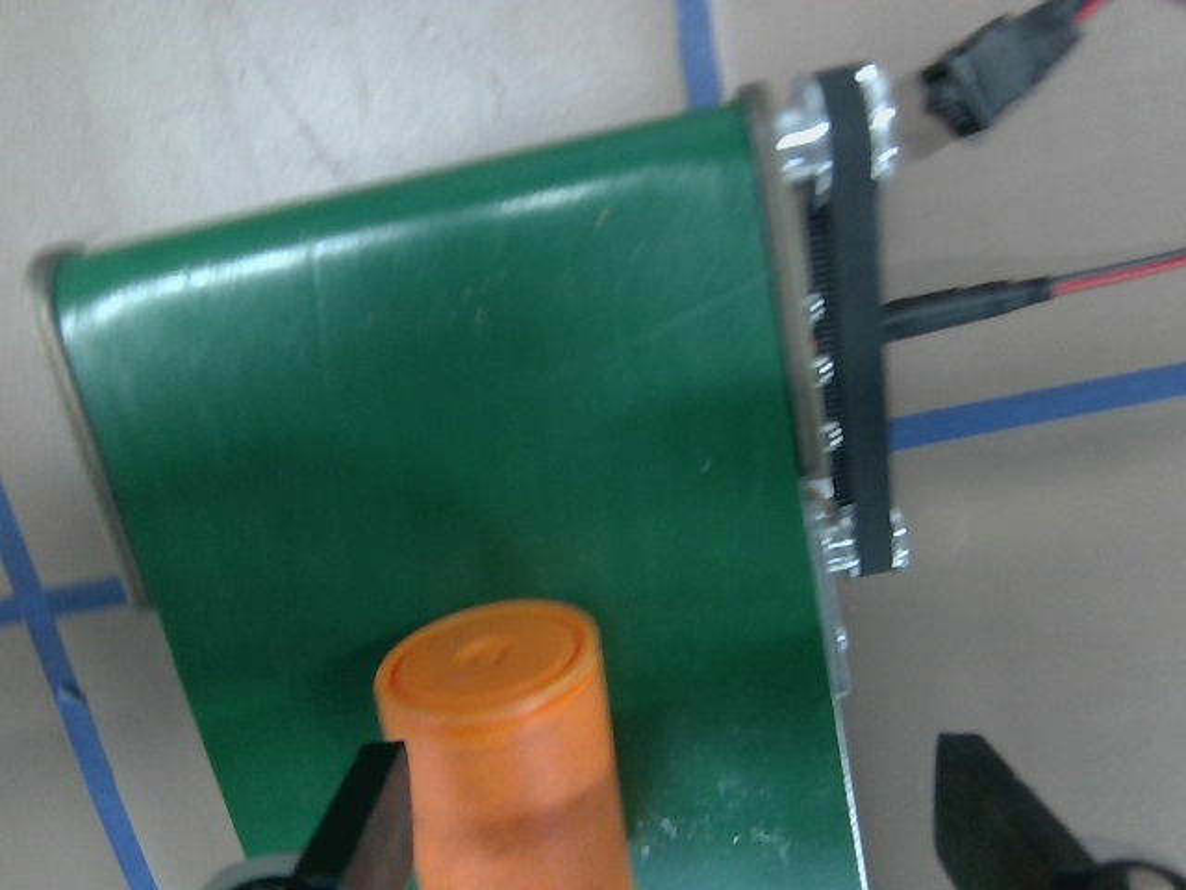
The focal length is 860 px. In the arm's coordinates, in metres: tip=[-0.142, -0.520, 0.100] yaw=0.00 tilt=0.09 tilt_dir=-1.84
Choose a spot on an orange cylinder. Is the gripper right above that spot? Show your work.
Orange cylinder: pixel (492, 694)
Spot straight below the gripper: (657, 661)
Error right in the picture ≈ -0.033 m
Error up in the picture ≈ 0.010 m, ignoring height (the point only appears below the landing spot because of the viewpoint)
Picture right, in the arm's axes = (cos(yaw), sin(yaw)) = (cos(0.00), sin(0.00)) = (1.000, 0.000)
Picture up, in the arm's axes = (-sin(yaw), cos(yaw)) = (0.000, 1.000)
Move = error right × picture right + error up × picture up = -0.033 × (1.000, 0.000) + 0.010 × (0.000, 1.000) = (-0.033, 0.010) m
Goal = tip + move = (-0.142, -0.520) + (-0.033, 0.010) = (-0.175, -0.510) m
Length of the move = √((-0.033)² + 0.010²) = 0.034 m
Lined up (within 0.02 m)? 0.034 ≥ 0.02, so no
